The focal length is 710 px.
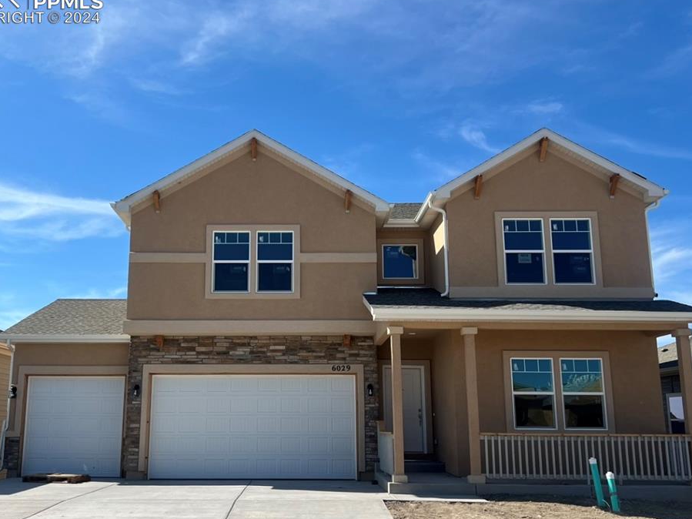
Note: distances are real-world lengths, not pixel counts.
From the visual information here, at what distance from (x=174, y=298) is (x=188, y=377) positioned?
176 centimetres

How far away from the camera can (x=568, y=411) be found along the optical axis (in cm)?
1420

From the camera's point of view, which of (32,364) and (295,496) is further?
(32,364)

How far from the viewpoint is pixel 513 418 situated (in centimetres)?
1408

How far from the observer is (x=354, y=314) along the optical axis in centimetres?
1530

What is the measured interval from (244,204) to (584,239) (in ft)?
24.5

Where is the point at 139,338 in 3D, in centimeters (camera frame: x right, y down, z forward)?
(-449, 172, 1547)

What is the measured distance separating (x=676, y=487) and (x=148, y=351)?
10714 millimetres

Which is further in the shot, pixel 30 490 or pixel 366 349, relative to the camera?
pixel 366 349

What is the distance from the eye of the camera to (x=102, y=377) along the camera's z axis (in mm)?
16204

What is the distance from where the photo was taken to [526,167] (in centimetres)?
1560

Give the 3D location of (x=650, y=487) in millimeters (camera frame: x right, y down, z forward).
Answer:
(5413, 4039, 12670)

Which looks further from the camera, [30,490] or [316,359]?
[316,359]

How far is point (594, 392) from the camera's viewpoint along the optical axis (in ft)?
47.2

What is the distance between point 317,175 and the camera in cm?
1585

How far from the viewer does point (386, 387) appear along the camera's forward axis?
16.2 m

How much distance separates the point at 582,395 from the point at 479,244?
3705 millimetres

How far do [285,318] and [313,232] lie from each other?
6.56ft

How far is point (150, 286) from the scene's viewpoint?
15391 millimetres

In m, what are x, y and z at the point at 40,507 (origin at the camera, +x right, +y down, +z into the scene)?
(-4.64, 3.76, 10.80)

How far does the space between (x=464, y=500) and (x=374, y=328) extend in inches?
172
